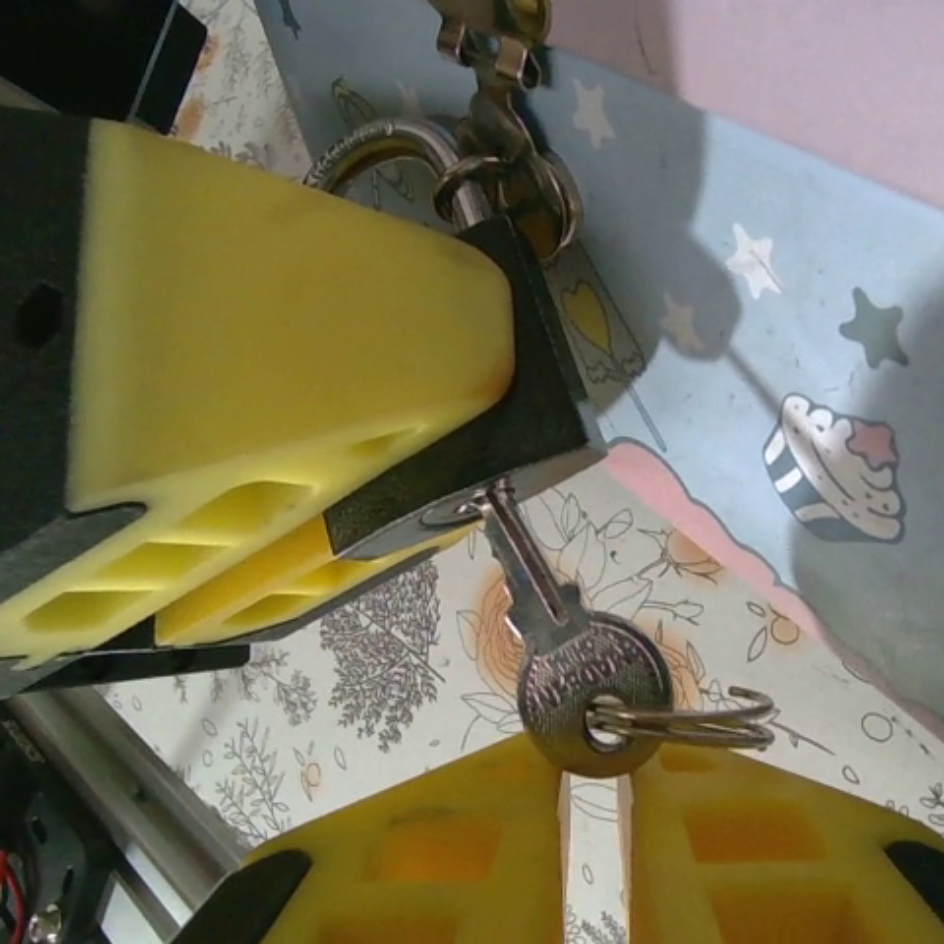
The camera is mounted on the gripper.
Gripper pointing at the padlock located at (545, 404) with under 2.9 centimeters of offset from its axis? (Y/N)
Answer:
N
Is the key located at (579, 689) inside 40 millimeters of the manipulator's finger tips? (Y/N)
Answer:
Y
